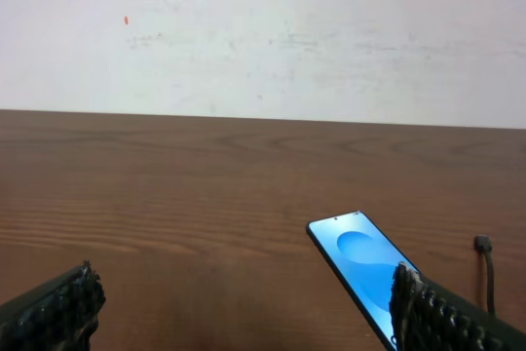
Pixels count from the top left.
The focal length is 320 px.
Prompt: remaining TCP advance to the phone?
Response: 179 mm.

Prompt: Which side of the fingers is the phone on, and how far over?
Response: From here, 114 mm to the right.

